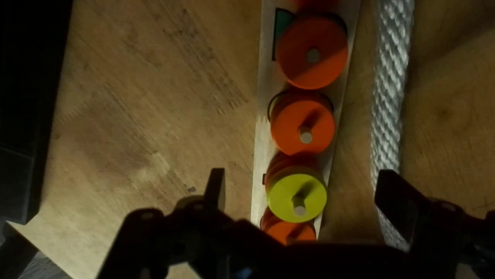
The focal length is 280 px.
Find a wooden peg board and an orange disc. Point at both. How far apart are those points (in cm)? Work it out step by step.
Wooden peg board: at (272, 82), depth ≈ 17.1 cm
Orange disc: at (311, 51), depth ≈ 14.3 cm
Difference in the image plane ≈ 2.0 cm
Depth difference = 17.1 − 14.3 = 2.8 cm
Total distance = √(difference in the image plane² + depth difference²) = √(2.0² + 2.8²) = 3.4 cm
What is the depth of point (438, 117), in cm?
19.1
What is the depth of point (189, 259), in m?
0.115
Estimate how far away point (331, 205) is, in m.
0.222
